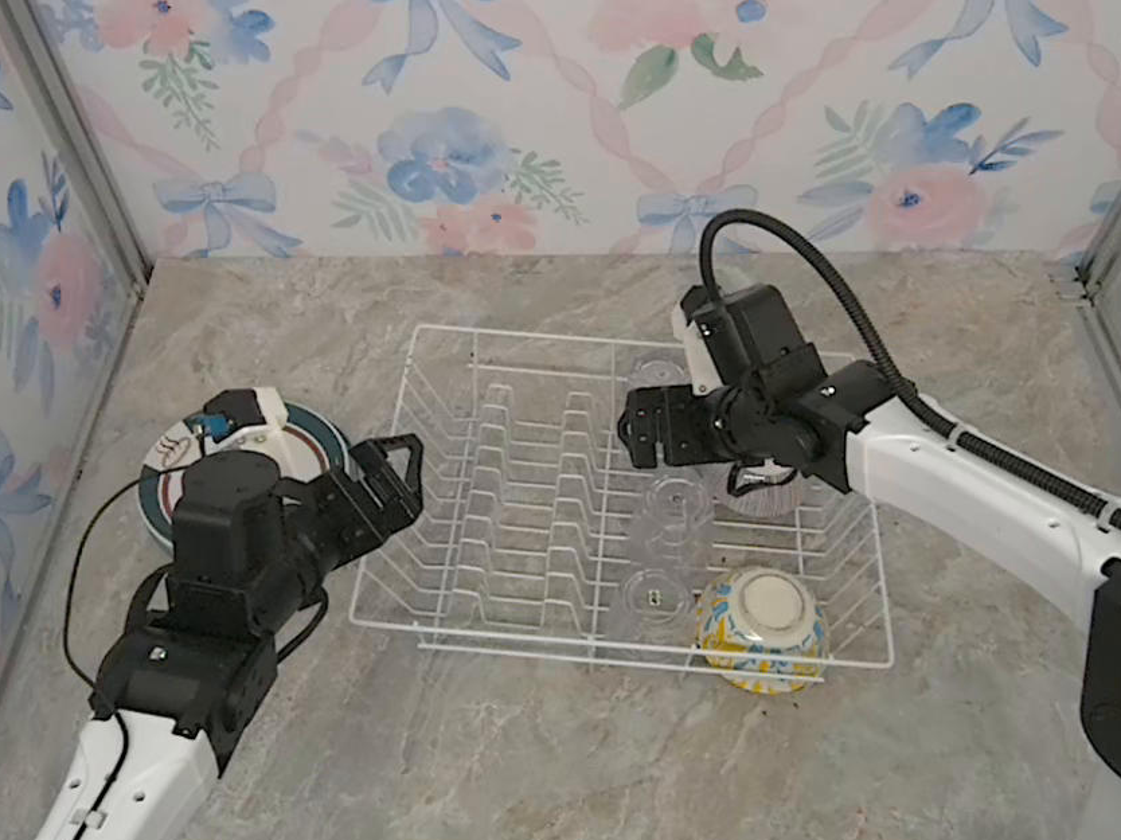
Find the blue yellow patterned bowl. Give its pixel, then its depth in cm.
(765, 631), 85.9 cm
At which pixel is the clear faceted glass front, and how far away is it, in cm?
(655, 601), 83.7 cm
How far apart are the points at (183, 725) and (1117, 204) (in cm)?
113.5
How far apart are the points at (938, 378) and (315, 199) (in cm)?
74.5
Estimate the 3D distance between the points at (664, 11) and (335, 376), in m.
0.53
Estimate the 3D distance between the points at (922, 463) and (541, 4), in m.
0.63
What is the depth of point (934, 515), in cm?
59.9
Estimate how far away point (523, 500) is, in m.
1.02
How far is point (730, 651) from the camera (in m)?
0.87
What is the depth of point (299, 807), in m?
0.84
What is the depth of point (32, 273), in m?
1.04
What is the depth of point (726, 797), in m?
0.85
